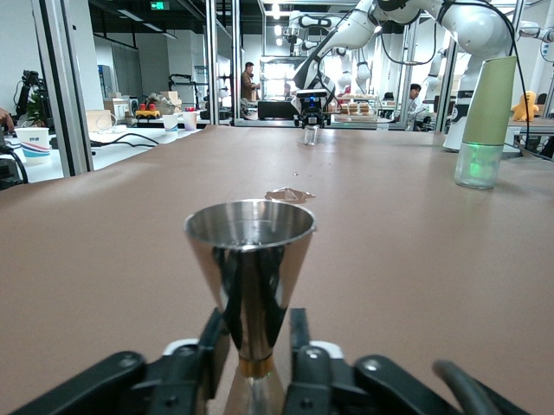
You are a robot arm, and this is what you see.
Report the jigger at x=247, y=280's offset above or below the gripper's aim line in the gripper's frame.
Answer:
0.046 metres up.
